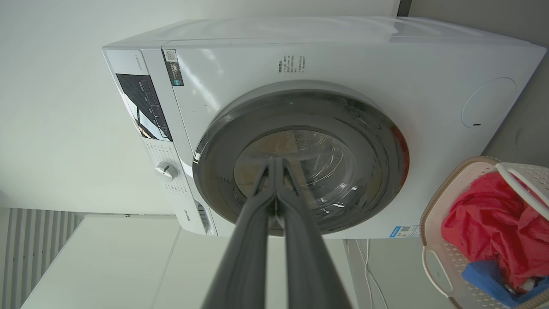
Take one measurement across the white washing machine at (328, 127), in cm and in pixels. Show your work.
True span ≈ 79.8 cm
Edge pixels: (137, 127), (497, 127)
Span in the image = 497 - 137 = 360 px
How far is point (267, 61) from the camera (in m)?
0.368
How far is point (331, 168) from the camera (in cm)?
57.1
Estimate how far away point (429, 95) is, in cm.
40.0
